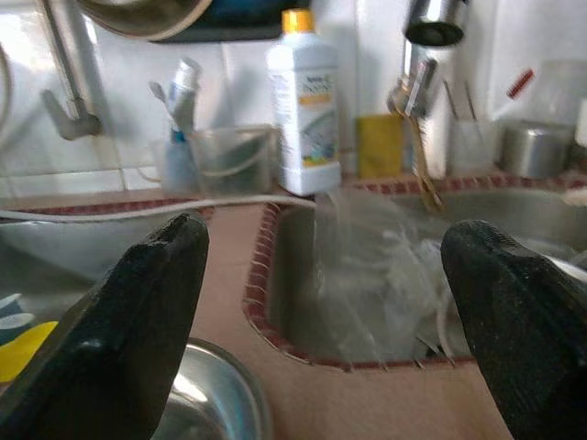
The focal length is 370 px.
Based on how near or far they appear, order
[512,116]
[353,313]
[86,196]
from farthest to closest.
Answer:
[86,196] → [512,116] → [353,313]

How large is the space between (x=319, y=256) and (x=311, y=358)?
25.5 centimetres

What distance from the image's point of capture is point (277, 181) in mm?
529

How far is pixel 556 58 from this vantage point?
52.1cm

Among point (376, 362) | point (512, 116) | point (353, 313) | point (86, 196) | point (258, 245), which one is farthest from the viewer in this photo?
point (86, 196)

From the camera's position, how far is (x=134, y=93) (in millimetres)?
546

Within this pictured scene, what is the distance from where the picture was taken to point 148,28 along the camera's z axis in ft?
1.55

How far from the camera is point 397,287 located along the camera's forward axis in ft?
1.56

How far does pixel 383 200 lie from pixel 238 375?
13.79 inches

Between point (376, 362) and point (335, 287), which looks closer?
point (376, 362)

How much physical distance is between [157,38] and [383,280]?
43.8cm

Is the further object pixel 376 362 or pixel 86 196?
pixel 86 196

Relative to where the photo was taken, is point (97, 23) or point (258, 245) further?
point (97, 23)

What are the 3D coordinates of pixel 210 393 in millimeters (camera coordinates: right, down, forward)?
(-39, 84, 174)

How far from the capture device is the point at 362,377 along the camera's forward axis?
0.675 ft

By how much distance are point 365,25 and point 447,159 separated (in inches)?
8.58

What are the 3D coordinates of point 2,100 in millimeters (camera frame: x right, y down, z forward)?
(-436, -172, 552)

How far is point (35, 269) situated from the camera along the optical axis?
54.7 centimetres

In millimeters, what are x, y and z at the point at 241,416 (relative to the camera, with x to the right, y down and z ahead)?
(-22, 86, 157)

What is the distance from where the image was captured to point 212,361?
185 millimetres

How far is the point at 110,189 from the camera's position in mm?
600

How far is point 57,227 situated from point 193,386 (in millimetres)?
452

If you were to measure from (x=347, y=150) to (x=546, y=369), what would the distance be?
0.52 meters
